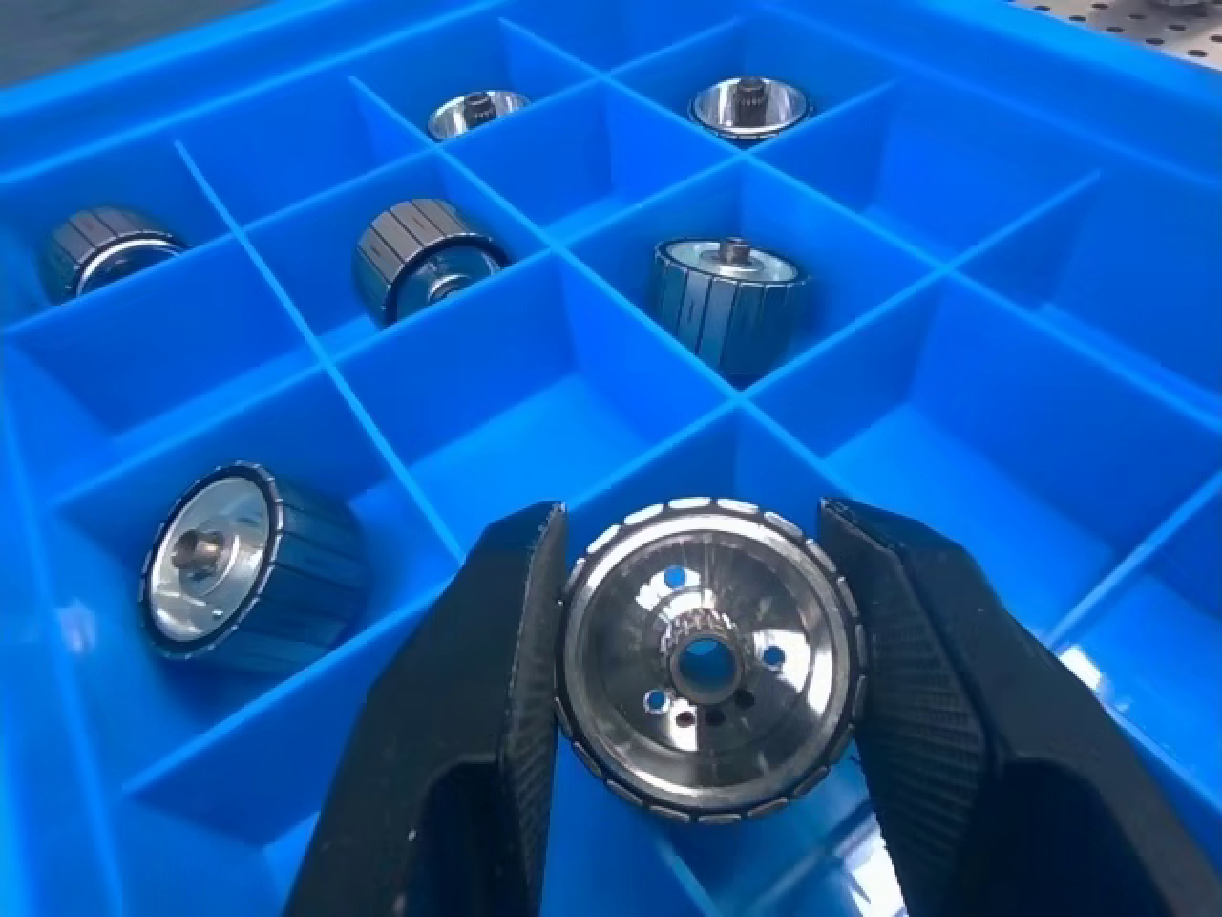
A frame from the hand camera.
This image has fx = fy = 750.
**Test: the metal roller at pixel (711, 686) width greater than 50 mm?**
No.

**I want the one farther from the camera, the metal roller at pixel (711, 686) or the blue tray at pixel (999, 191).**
The blue tray.

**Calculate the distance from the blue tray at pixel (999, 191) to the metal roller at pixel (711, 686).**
About 0.153 m.

